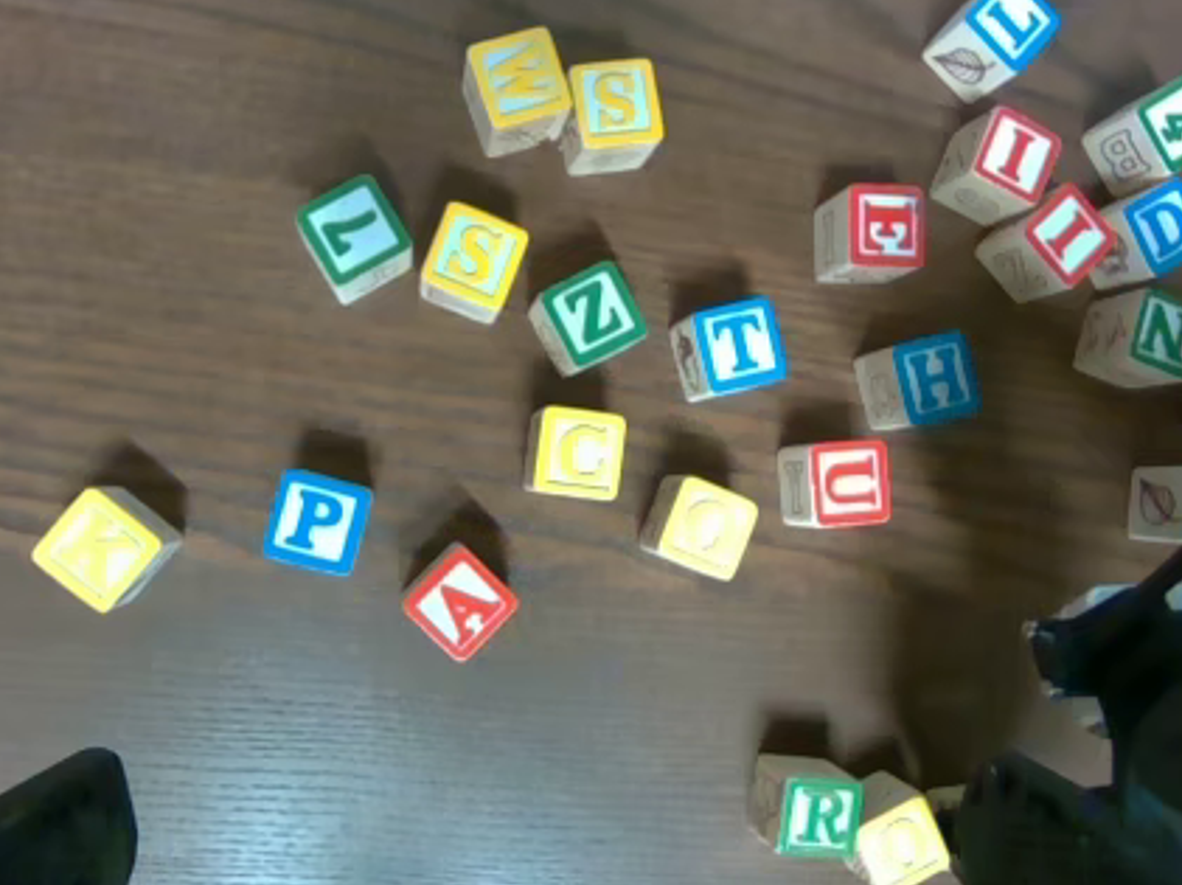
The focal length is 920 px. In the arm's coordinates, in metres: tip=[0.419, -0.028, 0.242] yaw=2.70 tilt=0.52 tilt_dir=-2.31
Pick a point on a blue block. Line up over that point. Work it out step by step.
Blue block: at (318, 509)
Where the gripper would land: (430, 604)
Gap right in the picture ≈ -0.039 m
Gap up in the picture ≈ 0.033 m
Picture right, in the arm's axes = (cos(yaw), sin(yaw)) = (cos(2.70), sin(2.70)) = (-0.904, 0.427)
Picture up, in the arm's axes = (-sin(yaw), cos(yaw)) = (-0.427, -0.904)
Move = gap right × picture right + gap up × picture up = -0.039 × (-0.904, 0.427) + 0.033 × (-0.427, -0.904) = (0.021, -0.046) m
Target = tip + move = (0.419, -0.028) + (0.021, -0.046) = (0.440, -0.074) m
Length of the move = √(0.021² + (-0.046)²) = 0.051 m
Already lined up (within 0.02 m)? 0.051 ≥ 0.02, so no
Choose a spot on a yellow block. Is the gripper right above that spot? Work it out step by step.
Yellow block: at (579, 436)
Where the gripper would land: (430, 604)
Gap right in the picture ≈ 0.050 m
Gap up in the picture ≈ 0.058 m
Picture right, in the arm's axes = (cos(yaw), sin(yaw)) = (cos(2.70), sin(2.70)) = (-0.904, 0.427)
Picture up, in the arm's axes = (-sin(yaw), cos(yaw)) = (-0.427, -0.904)
Move = gap right × picture right + gap up × picture up = 0.050 × (-0.904, 0.427) + 0.058 × (-0.427, -0.904) = (-0.070, -0.031) m
Target = tip + move = (0.419, -0.028) + (-0.070, -0.031) = (0.349, -0.059) m
Length of the move = √((-0.070)² + (-0.031)²) = 0.077 m
Lined up (within 0.02 m)? 0.077 ≥ 0.02, so no
